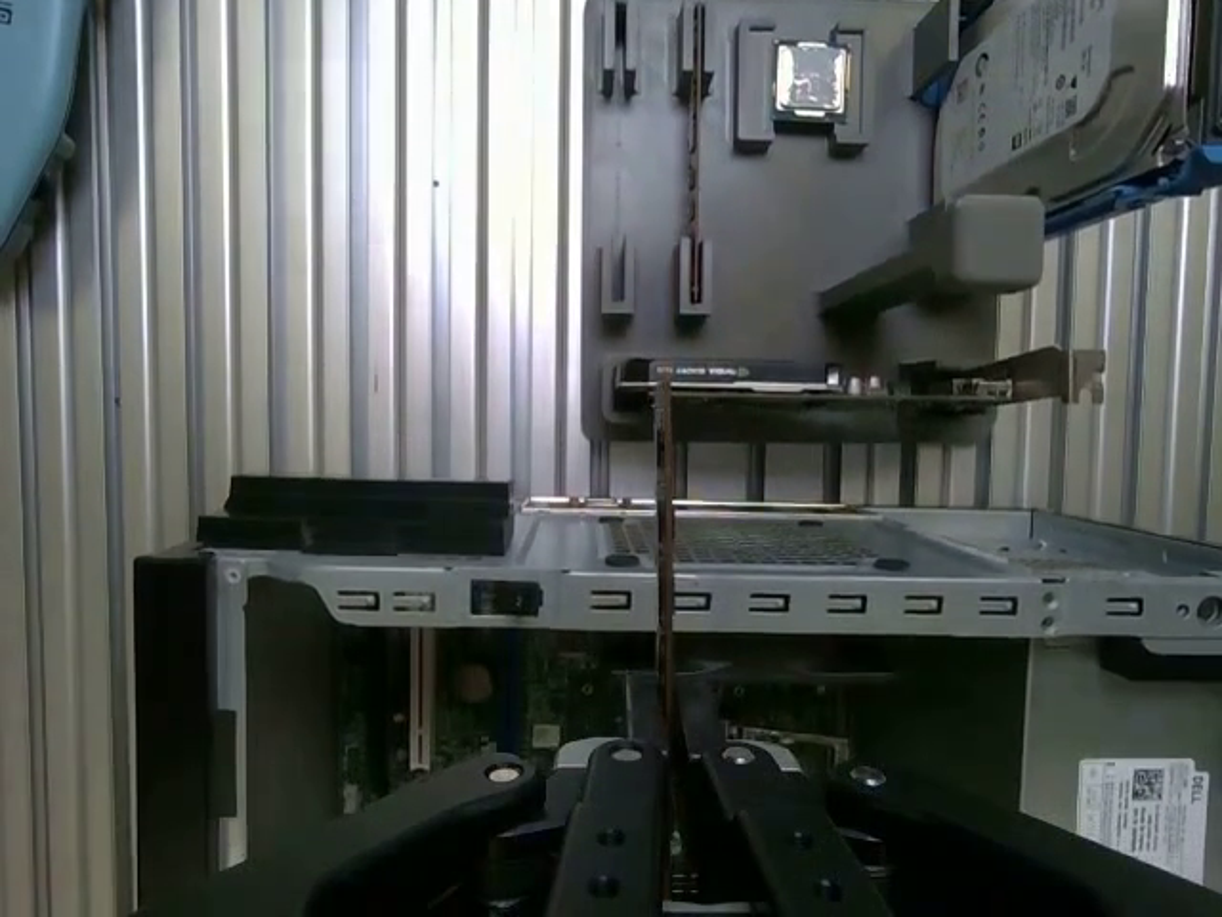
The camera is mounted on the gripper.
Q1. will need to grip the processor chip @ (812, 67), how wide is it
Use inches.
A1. 1.3 inches

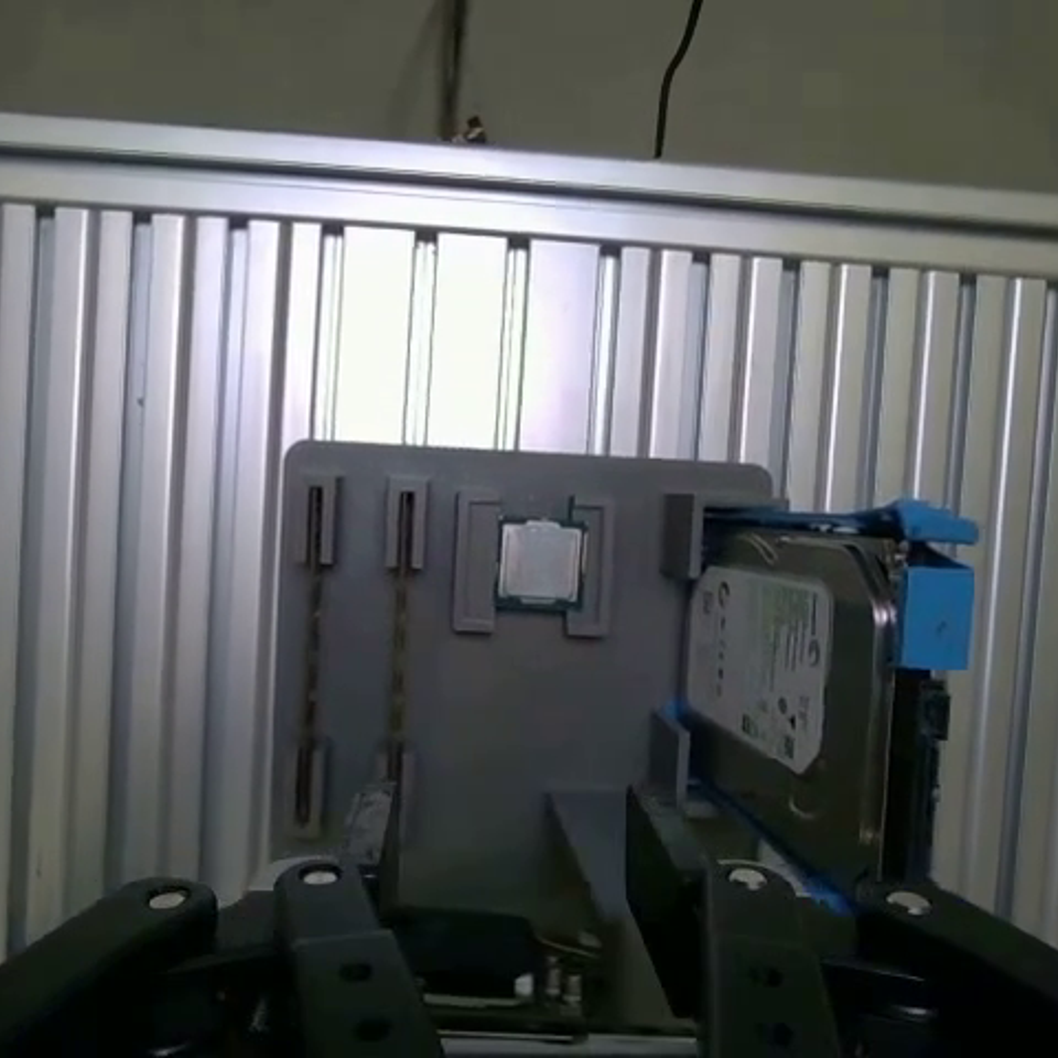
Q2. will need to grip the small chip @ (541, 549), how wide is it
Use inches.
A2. 1.3 inches

